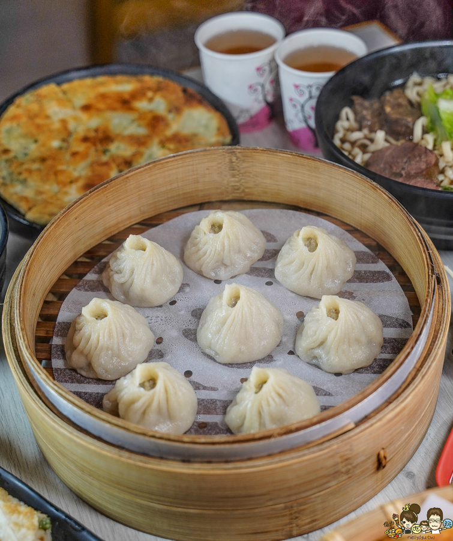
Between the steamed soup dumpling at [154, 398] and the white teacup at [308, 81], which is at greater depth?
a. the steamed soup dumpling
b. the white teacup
b. the white teacup
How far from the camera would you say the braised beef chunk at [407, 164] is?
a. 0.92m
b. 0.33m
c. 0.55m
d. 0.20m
c. 0.55m
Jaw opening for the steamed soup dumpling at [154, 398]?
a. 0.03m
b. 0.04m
b. 0.04m
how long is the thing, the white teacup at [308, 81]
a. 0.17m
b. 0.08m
b. 0.08m
